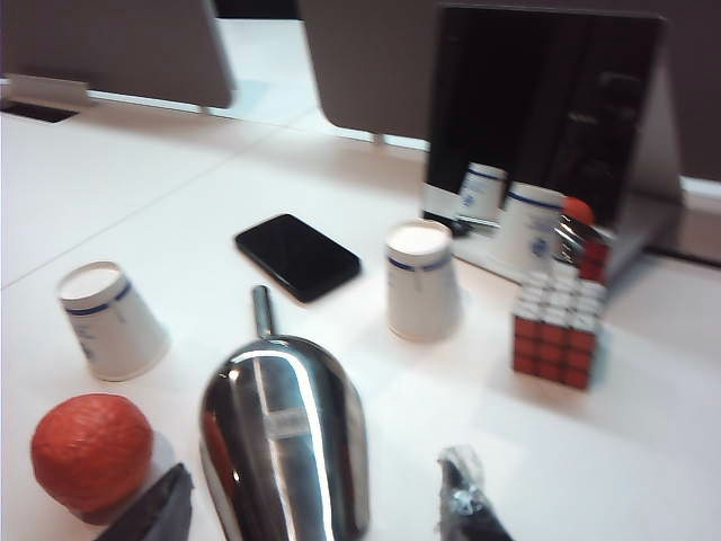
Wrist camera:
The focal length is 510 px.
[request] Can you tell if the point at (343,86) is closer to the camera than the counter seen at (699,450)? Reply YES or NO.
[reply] NO.
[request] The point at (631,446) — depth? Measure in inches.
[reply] 13.7in.
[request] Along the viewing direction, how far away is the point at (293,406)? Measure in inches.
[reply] 13.9in.
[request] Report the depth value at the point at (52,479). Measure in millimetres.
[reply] 313mm.
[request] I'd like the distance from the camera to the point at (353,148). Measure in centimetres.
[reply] 79.3cm.
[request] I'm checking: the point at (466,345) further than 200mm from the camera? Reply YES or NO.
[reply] YES.
